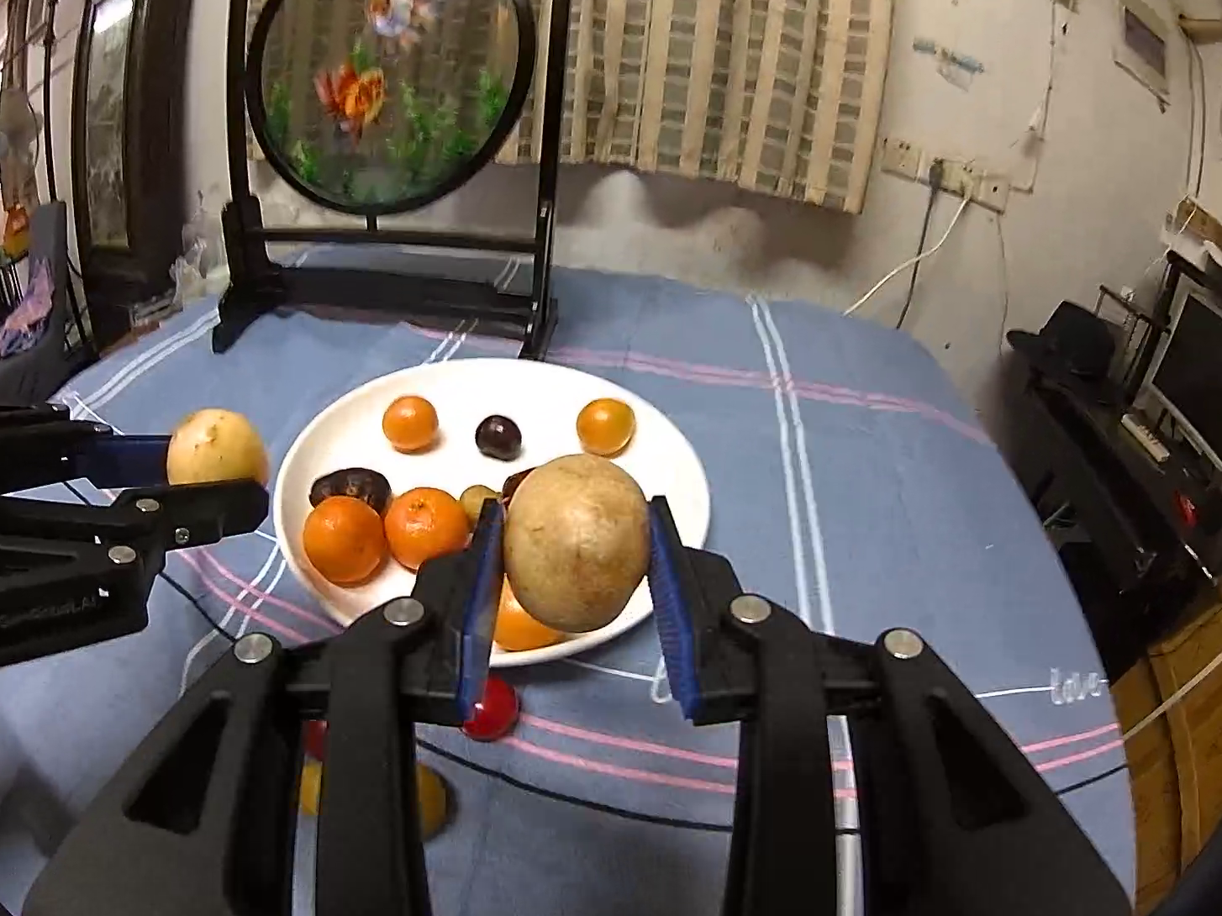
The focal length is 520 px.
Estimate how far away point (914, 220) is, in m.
0.896
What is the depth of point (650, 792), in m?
0.166
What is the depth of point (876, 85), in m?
0.691
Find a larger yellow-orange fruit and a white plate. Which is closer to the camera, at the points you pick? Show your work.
Larger yellow-orange fruit: at (577, 522), depth ≈ 10.2 cm
White plate: at (545, 397), depth ≈ 38.8 cm
Depths: 10.2 < 38.8
Closer: larger yellow-orange fruit
